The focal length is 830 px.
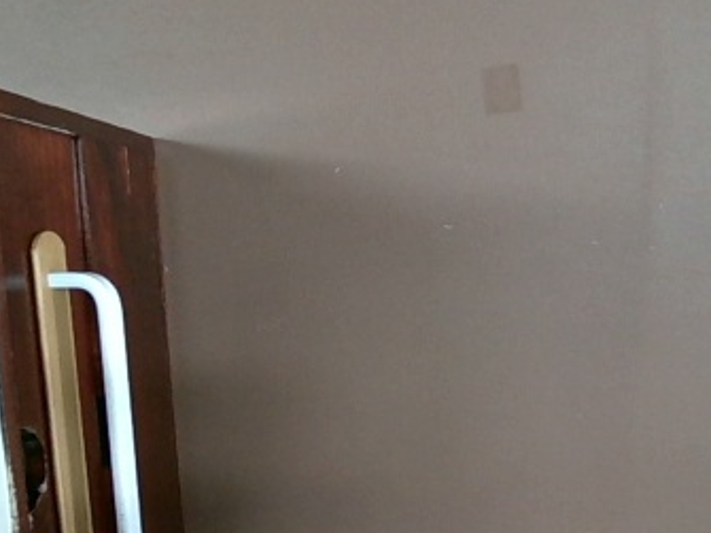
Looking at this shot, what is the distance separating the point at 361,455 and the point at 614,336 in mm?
189

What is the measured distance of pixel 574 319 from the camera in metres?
0.54

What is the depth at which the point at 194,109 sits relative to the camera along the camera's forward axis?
1.849 ft

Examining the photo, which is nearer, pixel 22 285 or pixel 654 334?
pixel 22 285

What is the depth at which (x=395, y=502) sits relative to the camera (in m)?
0.56

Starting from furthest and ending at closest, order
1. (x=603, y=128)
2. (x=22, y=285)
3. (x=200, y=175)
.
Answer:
1. (x=200, y=175)
2. (x=603, y=128)
3. (x=22, y=285)

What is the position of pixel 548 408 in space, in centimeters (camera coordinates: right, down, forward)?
(13.0, 9.6, 54.2)

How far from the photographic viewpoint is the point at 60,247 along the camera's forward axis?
0.43 meters

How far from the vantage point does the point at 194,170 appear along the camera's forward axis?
56.5cm

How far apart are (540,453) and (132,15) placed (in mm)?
395

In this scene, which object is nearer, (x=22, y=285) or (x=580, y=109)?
(x=22, y=285)

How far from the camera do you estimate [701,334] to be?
20.79 inches

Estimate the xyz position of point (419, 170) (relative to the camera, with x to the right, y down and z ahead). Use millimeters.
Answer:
(42, -61, 547)

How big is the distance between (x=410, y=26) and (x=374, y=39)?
0.02m

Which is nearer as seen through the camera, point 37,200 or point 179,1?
point 37,200

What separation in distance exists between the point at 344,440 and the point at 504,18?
29.5 cm

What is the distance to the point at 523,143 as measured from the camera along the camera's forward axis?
21.16 inches

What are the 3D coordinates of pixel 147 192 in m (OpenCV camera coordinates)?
(-0.133, -0.046, 0.548)

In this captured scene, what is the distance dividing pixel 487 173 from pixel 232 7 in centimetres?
19.6

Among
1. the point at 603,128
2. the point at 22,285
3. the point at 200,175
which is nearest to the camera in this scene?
the point at 22,285

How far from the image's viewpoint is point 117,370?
0.42 meters

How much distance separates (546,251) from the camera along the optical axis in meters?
0.54

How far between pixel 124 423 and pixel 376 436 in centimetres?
19.4
